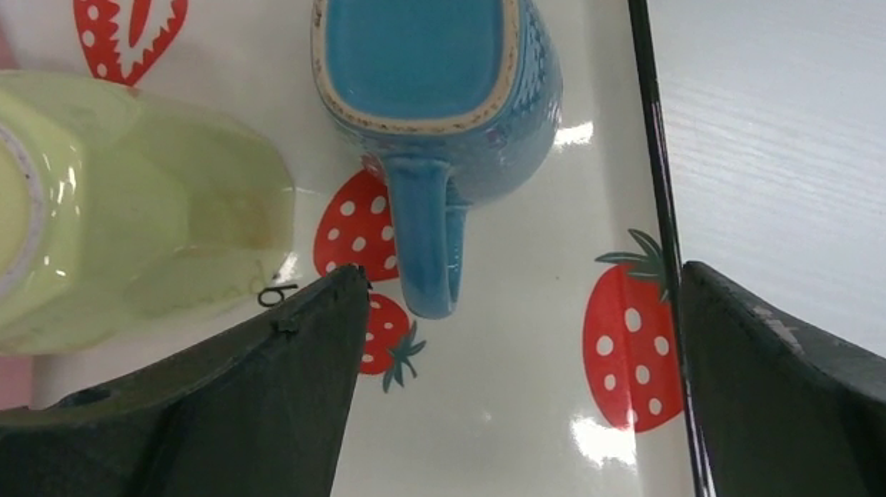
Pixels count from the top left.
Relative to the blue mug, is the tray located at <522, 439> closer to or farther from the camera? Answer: Farther.
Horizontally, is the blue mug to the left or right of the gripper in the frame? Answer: Left.
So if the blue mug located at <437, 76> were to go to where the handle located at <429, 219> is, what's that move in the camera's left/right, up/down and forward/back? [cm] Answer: Left: 0.6 centimetres; down: 3.5 centimetres; forward: 2.3 centimetres.
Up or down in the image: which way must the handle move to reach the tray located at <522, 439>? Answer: Down.
